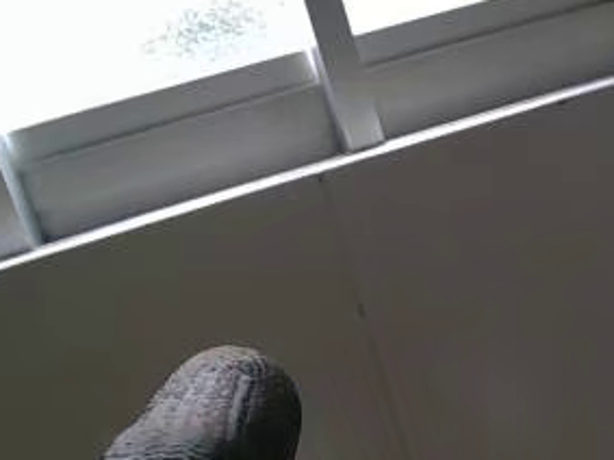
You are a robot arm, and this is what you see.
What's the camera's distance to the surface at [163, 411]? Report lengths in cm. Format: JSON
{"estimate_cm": 8.5}
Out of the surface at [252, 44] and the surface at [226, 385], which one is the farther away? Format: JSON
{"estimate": "surface at [252, 44]"}
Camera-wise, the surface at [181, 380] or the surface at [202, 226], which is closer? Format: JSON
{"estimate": "surface at [181, 380]"}
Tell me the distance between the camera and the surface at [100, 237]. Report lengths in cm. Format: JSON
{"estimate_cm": 36.8}
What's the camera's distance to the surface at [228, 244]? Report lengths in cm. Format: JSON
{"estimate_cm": 37.1}
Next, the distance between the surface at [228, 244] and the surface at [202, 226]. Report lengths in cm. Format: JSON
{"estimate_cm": 1.2}
